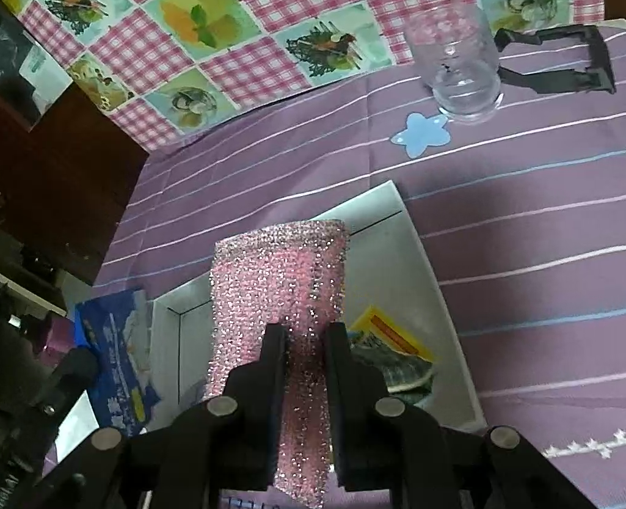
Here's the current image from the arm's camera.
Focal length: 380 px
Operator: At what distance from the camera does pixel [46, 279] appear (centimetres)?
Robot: 203
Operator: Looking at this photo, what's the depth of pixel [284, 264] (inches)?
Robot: 5
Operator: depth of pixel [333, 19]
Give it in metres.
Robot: 0.38
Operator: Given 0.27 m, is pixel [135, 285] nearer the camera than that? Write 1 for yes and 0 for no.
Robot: 0
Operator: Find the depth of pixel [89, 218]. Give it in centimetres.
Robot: 95
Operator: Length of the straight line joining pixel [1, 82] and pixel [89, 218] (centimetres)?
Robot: 50
